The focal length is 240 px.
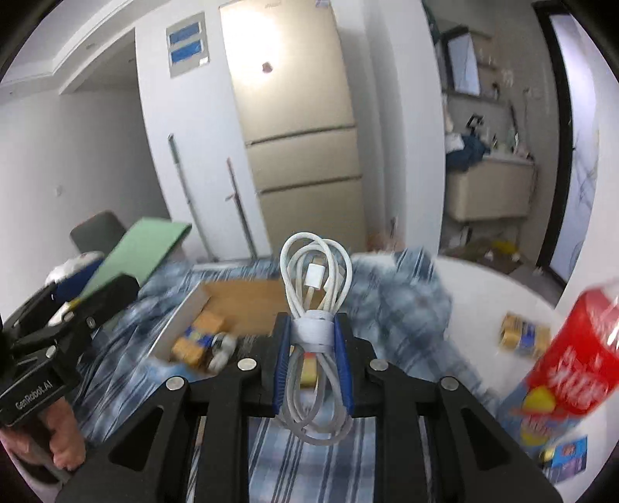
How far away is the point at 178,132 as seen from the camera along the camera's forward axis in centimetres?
136.7

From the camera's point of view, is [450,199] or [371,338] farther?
[450,199]

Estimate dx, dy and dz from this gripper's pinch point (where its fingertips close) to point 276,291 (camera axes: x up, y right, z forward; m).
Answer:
(-0.017, -0.053, 0.251)

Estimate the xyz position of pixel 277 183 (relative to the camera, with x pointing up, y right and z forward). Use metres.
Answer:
(0.356, -0.149, 1.095)

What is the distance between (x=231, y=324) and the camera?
354 millimetres

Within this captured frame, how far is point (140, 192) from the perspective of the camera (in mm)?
2586

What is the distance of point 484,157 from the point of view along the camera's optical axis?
38.25 inches

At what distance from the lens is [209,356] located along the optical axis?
29.2 centimetres

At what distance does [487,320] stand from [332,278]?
304 mm

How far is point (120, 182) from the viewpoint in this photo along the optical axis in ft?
7.303

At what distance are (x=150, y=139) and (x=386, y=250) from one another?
191.6 centimetres

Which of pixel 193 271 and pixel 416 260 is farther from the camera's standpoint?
pixel 193 271

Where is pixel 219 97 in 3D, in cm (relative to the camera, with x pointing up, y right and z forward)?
(107.9, -59.4, 124.6)

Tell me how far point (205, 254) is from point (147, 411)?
6.649ft

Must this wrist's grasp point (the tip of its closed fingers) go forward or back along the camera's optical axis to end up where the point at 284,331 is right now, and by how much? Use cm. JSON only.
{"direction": "back", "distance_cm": 2.9}

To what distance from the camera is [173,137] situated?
1.381 m

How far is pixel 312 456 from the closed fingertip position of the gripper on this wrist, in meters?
0.166

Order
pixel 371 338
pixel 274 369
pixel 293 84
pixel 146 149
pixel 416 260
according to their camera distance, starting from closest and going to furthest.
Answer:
pixel 274 369 < pixel 371 338 < pixel 416 260 < pixel 293 84 < pixel 146 149

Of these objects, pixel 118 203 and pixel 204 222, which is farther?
pixel 118 203

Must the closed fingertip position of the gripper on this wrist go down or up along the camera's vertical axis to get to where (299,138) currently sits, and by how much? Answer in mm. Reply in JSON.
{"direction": "up", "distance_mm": 576}

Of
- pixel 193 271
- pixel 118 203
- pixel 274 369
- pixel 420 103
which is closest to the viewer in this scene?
pixel 274 369

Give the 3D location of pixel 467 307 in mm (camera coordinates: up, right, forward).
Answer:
(-76, 247, 305)

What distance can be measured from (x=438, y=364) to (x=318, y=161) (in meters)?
1.002

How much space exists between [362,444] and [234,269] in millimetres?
404

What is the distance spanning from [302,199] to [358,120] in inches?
30.13

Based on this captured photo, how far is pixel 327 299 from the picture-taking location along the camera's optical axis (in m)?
0.124

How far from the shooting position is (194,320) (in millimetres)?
366
